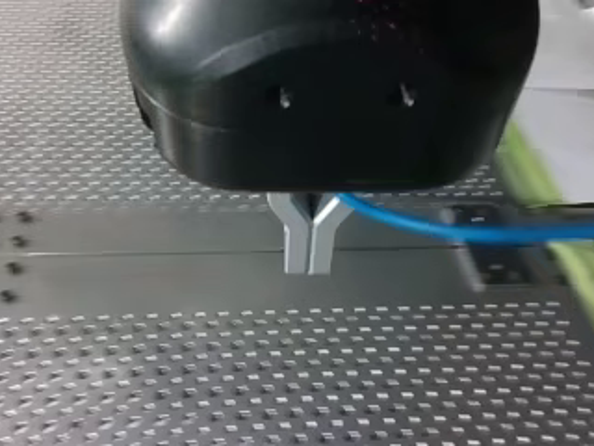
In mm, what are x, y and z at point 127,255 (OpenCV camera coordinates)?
(-155, 30, 506)

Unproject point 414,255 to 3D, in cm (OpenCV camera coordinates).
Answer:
(11.3, 3.1, 54.7)

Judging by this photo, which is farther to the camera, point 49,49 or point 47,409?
point 49,49

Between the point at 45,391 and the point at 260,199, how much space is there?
0.876 feet

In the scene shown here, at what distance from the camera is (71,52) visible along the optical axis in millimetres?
703

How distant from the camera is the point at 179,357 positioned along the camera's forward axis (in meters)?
0.444

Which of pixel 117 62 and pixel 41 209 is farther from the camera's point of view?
pixel 117 62

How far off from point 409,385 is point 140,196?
310 millimetres

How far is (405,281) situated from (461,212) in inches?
4.37

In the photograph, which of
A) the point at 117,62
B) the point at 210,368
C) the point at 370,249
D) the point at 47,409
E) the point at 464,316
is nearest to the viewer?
the point at 47,409

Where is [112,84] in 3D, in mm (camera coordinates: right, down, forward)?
(-221, -166, 671)

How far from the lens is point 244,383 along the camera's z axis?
436 mm

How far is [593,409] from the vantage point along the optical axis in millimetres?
459

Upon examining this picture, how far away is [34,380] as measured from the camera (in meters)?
0.417

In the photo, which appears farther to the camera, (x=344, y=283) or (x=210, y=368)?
(x=344, y=283)

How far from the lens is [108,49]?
28.23 inches

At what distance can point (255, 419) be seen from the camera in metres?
0.419

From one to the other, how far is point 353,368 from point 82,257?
258 millimetres

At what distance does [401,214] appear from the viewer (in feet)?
1.820

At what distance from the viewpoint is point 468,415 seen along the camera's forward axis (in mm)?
443

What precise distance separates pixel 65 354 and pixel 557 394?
1.295ft

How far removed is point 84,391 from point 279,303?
0.567 ft

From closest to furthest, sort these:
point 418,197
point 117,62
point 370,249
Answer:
point 370,249
point 418,197
point 117,62
